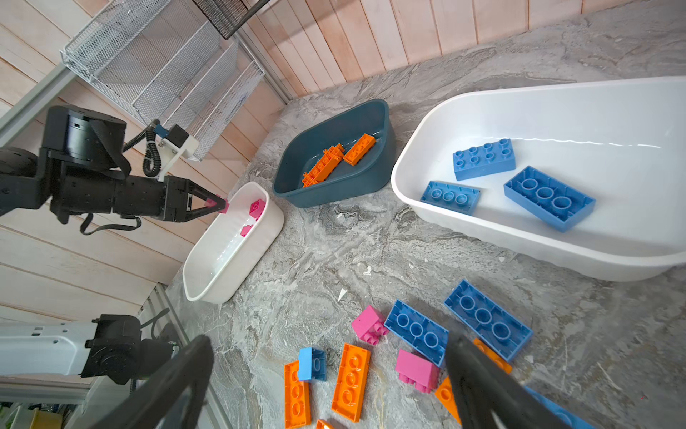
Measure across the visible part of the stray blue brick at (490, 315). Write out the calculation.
True size ~ 3.2 cm
Opposite edges: (476, 332), (499, 305)
Apparent size = sqrt((499 - 476)**2 + (332 - 305)**2) = 35 px
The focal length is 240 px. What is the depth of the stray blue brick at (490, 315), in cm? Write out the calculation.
Distance = focal length * true size / apparent size = 240 * 3.2 / 35 = 21.9 cm
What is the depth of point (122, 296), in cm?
68.4
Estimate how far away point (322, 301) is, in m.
0.358
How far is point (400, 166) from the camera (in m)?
0.316
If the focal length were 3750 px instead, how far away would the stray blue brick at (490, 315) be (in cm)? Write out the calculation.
Distance = focal length * true size / apparent size = 3750 * 3.2 / 35 = 342.9 cm
